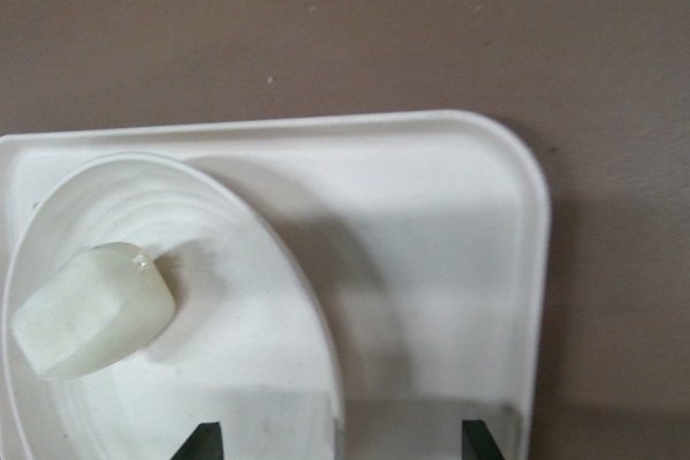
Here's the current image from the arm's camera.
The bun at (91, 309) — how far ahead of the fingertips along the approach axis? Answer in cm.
1.1 cm
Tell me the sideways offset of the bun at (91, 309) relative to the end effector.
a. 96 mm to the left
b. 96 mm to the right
a
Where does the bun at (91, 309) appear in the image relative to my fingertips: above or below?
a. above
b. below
a
